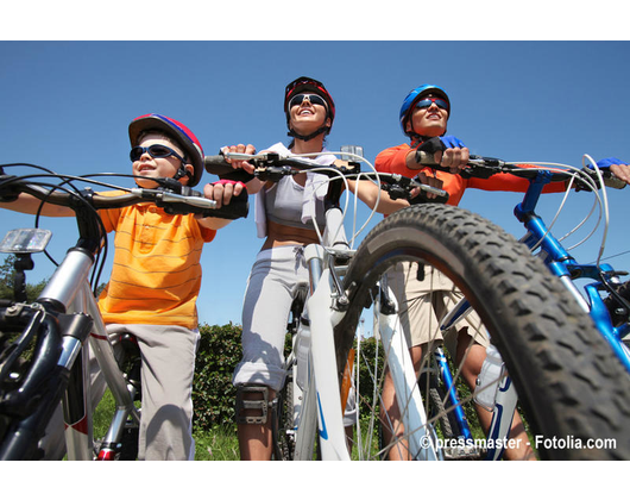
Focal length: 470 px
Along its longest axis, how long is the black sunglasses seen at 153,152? 17 centimeters
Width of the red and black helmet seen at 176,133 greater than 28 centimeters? no
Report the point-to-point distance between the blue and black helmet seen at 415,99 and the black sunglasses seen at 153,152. 94 centimeters
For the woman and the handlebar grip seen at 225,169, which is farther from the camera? the woman
